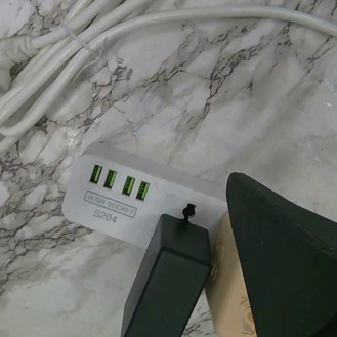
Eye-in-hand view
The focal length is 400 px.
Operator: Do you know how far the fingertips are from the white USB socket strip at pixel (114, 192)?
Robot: 0.11 meters.
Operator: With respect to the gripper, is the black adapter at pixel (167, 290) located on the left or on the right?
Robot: Right.
